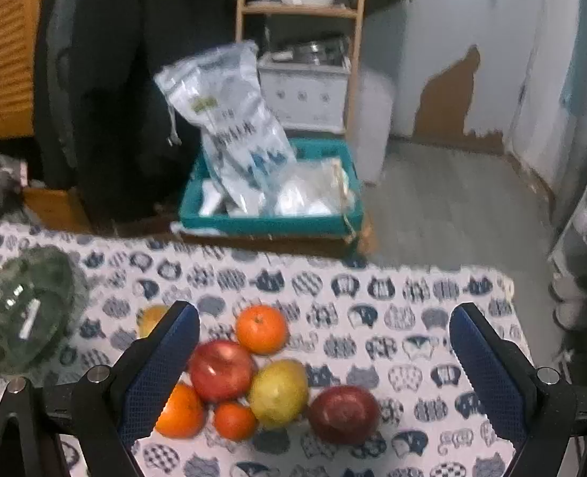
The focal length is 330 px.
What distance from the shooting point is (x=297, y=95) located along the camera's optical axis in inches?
29.17

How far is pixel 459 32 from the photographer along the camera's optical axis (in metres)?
1.186

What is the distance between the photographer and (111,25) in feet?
1.591

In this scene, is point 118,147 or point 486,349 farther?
point 118,147

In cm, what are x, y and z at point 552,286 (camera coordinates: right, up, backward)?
(85.4, -17.9, -84.4)

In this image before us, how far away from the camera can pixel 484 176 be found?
1400mm

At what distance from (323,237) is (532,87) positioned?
154.0 centimetres

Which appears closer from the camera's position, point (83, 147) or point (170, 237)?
point (83, 147)

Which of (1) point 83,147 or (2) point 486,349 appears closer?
(2) point 486,349

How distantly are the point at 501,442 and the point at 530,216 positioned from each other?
126.1cm

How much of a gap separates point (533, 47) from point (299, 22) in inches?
50.29

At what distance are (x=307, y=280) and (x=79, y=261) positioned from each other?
0.389 m

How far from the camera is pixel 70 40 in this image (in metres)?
0.484

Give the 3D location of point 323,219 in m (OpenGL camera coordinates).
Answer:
(0.055, 0.034, -0.595)

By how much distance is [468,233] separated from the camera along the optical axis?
1.111 m

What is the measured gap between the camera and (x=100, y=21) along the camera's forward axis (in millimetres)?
471

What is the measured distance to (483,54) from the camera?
123.5 cm

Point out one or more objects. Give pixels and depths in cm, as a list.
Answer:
- dark red apple [344,413]: 28.3 cm
- orange [262,329]: 36.6 cm
- small tangerine [235,421]: 29.5 cm
- yellow-green fruit [279,392]: 30.2 cm
